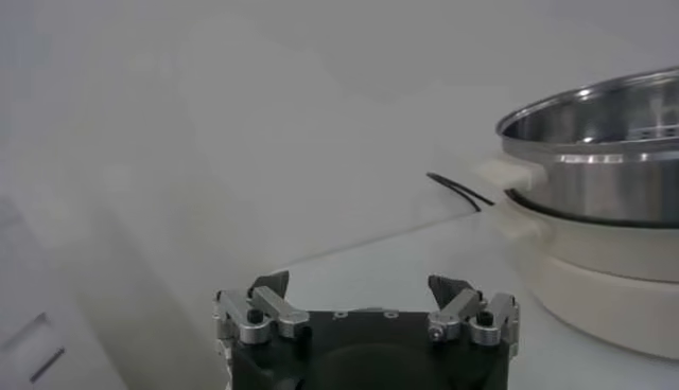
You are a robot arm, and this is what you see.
Range to the surface at (532, 297)? No need to be exact.
Answer: ~18 inches
What's the camera's distance to the surface at (206, 20)? No need to be exact.
Answer: ~22 inches
What's the depth of the surface at (486, 69) in this frame? No need to be exact.
Answer: ~25 inches
